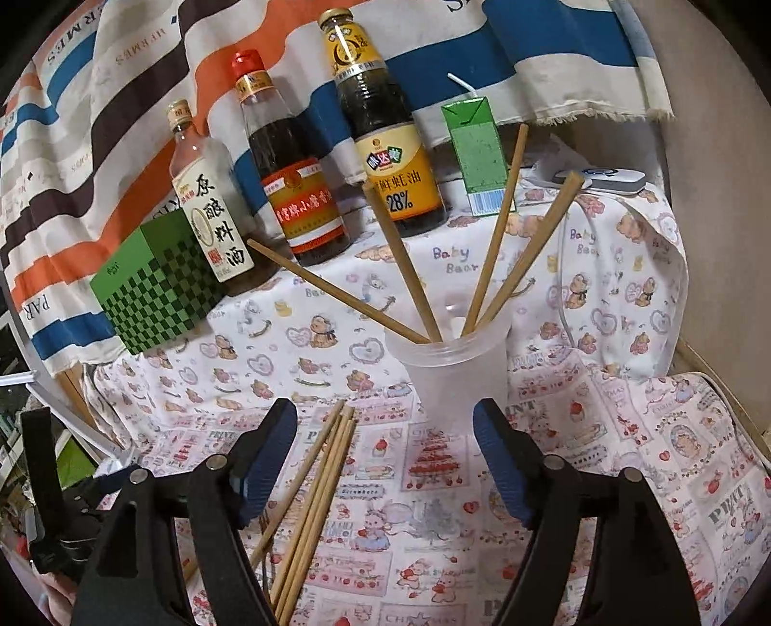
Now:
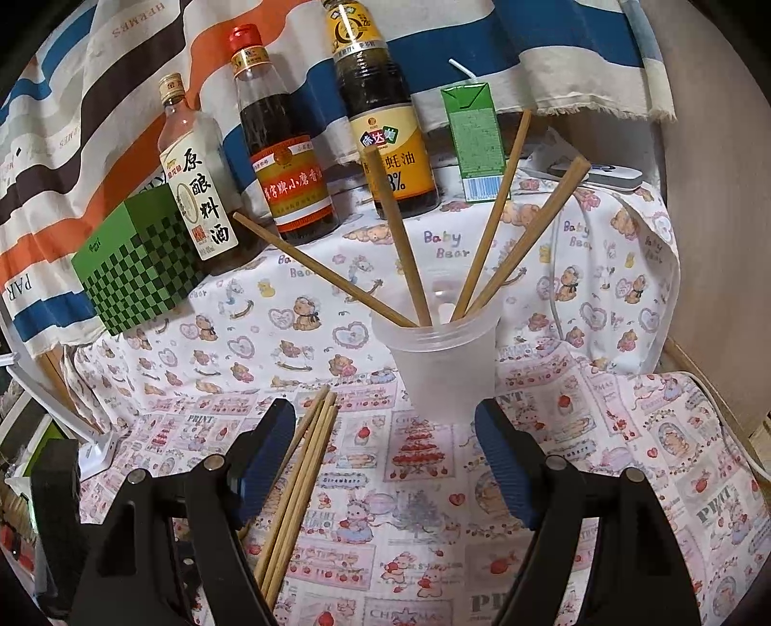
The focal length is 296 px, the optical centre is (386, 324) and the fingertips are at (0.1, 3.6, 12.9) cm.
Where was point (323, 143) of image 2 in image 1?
[331, 163]
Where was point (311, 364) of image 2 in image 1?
[329, 380]
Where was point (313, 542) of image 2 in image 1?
[332, 551]
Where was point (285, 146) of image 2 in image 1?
[293, 169]
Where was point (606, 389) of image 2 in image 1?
[618, 394]
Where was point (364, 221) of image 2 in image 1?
[375, 240]
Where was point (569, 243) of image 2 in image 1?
[577, 251]
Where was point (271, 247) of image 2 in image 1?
[284, 269]
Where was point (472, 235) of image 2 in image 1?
[480, 249]
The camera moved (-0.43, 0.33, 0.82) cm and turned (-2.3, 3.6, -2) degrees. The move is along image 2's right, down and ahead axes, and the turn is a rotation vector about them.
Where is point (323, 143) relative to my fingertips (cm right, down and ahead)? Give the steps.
Match in image 1: (331, 163)
Lens distortion: too large to triangulate
Depth: about 25.5 cm
Right of the camera: about -6.4 cm
Down from the camera: about -18.4 cm
From the fingertips = (right, down, depth) - fingertips = (-6.4, -18.4, 25.5) - (0.1, 3.6, 12.9) = (-6.5, -22.0, 12.6) cm
Between the fingers? no
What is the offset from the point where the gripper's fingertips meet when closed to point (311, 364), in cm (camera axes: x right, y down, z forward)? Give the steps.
Match in image 1: (329, 380)
Lens distortion: small
Corrected for the turn = (329, 380) rotated by (2.3, -3.6, 2) degrees = (308, 366)
Shift in x = 308 - 311 = -3 px, too small to triangulate
Depth: about 32.0 cm
Right of the camera: about -8.3 cm
Down from the camera: about 4.5 cm
From the fingertips = (right, down, depth) - fingertips = (-8.3, 4.5, 32.0) - (0.1, 3.6, 12.9) = (-8.4, 0.9, 19.1) cm
Between the fingers? no
